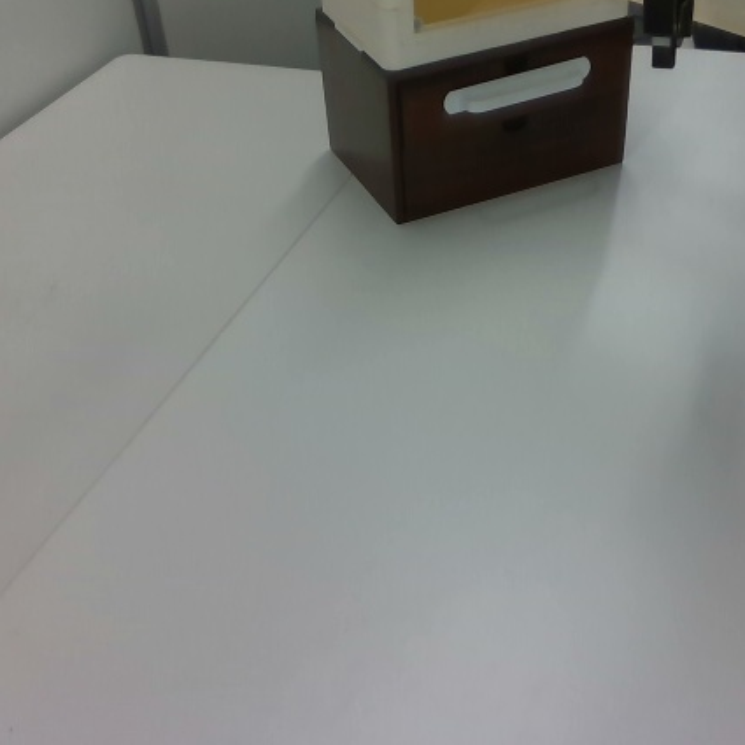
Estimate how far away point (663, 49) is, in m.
1.01
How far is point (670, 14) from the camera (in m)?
0.96
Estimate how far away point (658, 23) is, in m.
0.98
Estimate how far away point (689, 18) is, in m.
1.06
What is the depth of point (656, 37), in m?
1.00
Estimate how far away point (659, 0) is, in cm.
96.2
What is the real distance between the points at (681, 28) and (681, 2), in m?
0.09
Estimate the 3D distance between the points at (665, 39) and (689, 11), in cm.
8.0
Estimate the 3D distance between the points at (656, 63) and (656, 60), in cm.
0.4
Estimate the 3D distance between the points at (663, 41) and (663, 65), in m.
0.02
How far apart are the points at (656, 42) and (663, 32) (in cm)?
2.8
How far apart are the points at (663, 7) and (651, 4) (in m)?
0.01
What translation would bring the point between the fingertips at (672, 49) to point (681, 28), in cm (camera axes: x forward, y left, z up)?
1.8, -1.3, 2.6
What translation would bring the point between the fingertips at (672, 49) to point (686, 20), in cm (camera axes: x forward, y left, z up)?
1.0, -1.7, 3.2
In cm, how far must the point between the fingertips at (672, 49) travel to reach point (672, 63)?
4.1
